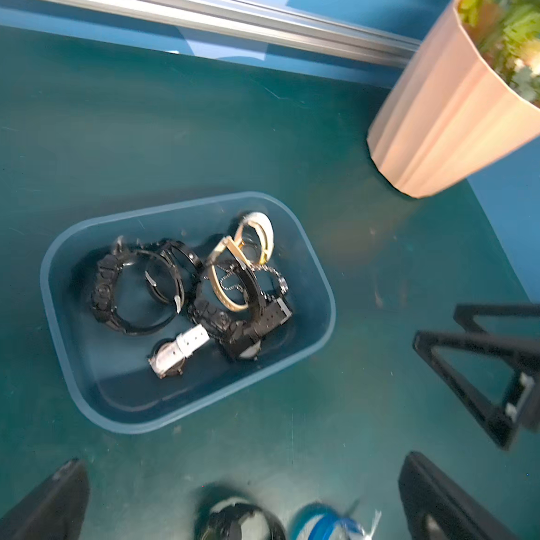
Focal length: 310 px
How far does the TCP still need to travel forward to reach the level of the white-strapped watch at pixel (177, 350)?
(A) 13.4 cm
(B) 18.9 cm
A
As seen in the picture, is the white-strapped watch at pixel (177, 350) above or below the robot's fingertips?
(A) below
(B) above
B
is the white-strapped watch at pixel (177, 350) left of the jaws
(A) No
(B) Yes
B
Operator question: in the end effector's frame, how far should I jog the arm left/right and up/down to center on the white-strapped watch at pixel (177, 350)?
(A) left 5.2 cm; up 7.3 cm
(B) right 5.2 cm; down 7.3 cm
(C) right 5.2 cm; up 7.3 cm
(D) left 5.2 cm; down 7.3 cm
D
